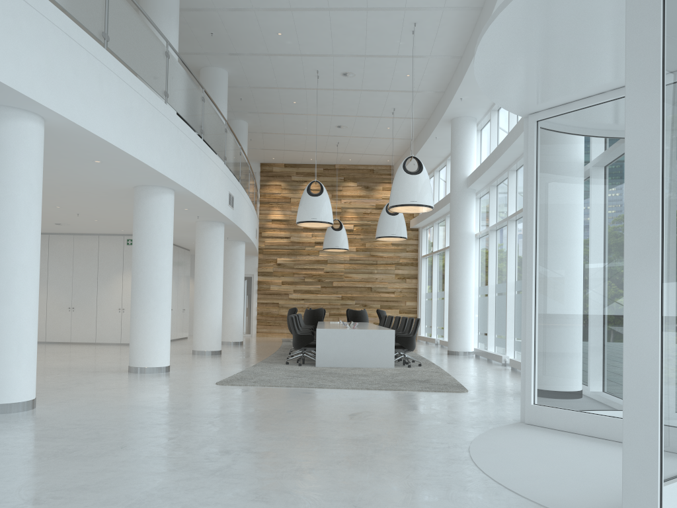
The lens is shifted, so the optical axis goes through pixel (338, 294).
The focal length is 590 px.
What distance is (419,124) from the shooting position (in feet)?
57.5

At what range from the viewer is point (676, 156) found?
2833 millimetres

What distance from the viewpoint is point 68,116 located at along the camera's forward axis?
6306 millimetres

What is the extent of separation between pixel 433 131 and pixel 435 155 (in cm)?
262

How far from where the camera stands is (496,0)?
9.56 m

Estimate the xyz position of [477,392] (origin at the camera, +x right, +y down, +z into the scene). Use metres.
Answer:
(1.92, 1.36, 8.13)

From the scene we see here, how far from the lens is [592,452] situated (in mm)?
4722

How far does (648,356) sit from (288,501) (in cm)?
208

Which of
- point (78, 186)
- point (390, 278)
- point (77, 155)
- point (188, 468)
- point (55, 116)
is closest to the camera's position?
point (188, 468)

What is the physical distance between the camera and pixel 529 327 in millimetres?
5859

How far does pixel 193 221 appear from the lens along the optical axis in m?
13.8

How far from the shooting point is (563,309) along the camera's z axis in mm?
5611

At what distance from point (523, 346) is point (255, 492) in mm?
3472

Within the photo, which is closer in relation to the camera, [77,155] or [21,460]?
[21,460]

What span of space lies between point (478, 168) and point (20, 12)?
10520 mm

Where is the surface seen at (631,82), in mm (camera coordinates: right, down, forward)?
(1490, -1081, 2986)

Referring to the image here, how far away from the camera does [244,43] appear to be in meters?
12.4

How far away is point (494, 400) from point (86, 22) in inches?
261

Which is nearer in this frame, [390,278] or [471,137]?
[471,137]

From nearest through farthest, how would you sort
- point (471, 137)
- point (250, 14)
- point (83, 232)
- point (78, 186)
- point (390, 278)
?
point (78, 186)
point (250, 14)
point (471, 137)
point (83, 232)
point (390, 278)

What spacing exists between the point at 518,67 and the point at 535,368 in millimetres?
2833

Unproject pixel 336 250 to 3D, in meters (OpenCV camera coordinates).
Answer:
(-0.06, -1.48, 19.60)

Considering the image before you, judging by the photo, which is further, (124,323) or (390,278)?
(390,278)
